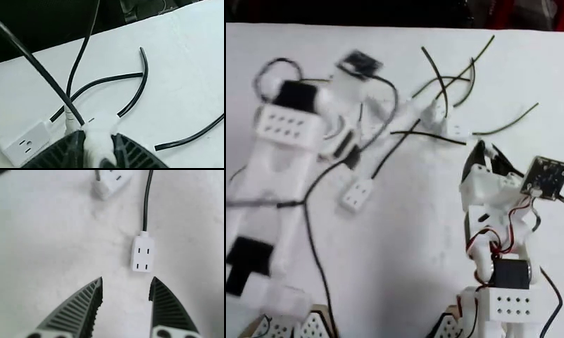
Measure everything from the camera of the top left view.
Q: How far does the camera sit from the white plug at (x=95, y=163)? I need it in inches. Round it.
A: 5 inches.
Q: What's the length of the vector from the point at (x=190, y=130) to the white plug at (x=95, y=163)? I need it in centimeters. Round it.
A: 19 centimeters.
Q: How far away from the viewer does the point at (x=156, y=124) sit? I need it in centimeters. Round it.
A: 30 centimeters.
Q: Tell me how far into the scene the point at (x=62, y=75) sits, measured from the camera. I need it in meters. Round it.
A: 0.40 meters.
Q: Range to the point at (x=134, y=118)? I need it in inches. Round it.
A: 12 inches.
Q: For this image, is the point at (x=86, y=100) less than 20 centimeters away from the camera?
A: No.
